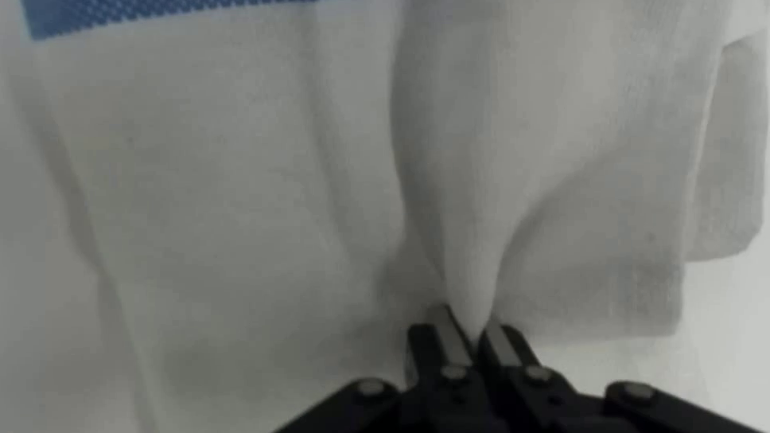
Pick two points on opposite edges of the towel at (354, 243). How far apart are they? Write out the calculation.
Real span ≈ 19.4 cm
Endpoints: (94, 243), (748, 243)
Span in pixels = 748 − 94 = 654 px
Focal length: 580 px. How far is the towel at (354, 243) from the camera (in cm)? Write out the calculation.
Depth = focal length × real span / span in pixels = 580 × 19.4 / 654 = 17.2 cm
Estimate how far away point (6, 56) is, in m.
0.138
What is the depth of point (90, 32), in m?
0.142
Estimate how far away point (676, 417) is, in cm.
11.5
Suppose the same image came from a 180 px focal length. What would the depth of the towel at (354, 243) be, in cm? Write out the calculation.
Depth = focal length × real span / span in pixels = 180 × 19.4 / 654 = 5.3 cm
